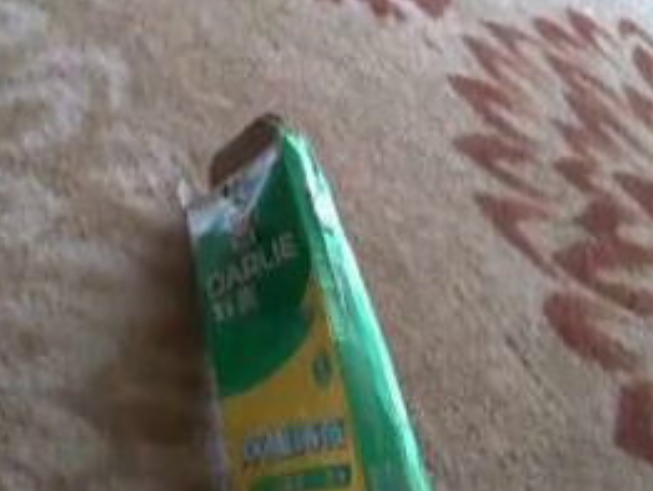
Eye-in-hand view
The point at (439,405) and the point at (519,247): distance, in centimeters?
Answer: 13.1 cm
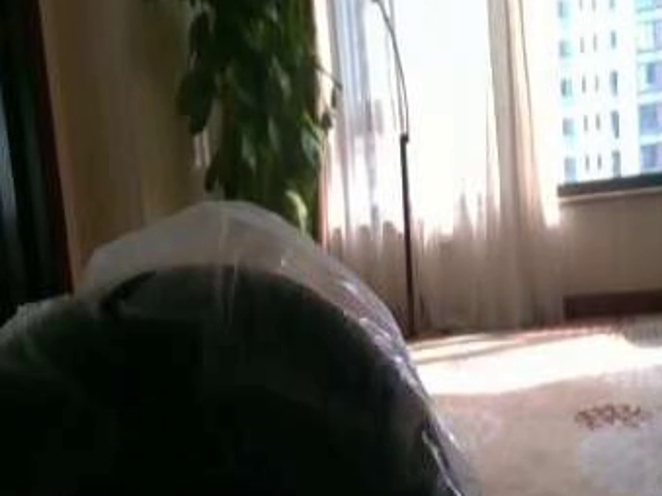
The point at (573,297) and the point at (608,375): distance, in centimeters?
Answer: 117.0 cm
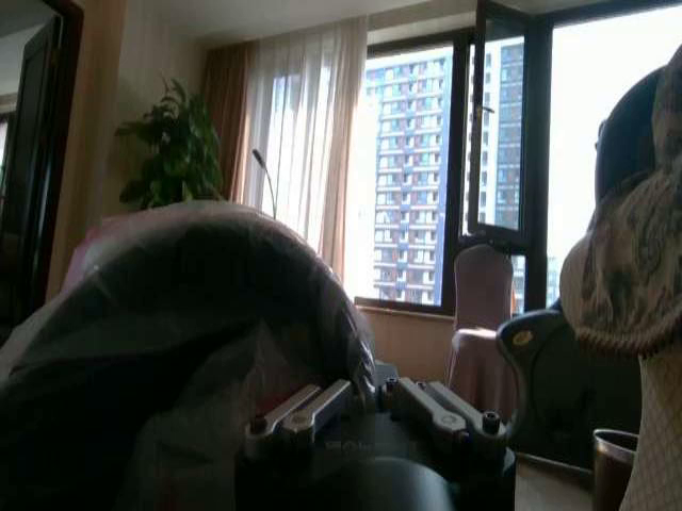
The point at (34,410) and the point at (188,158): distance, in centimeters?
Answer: 269.0 cm
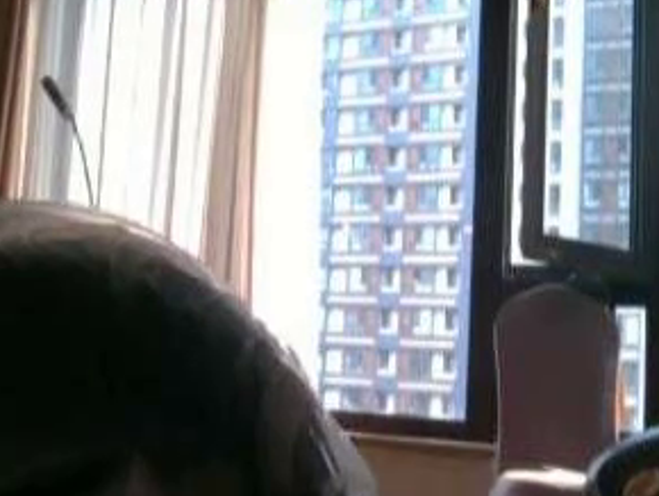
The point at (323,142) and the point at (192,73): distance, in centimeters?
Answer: 55.5 cm
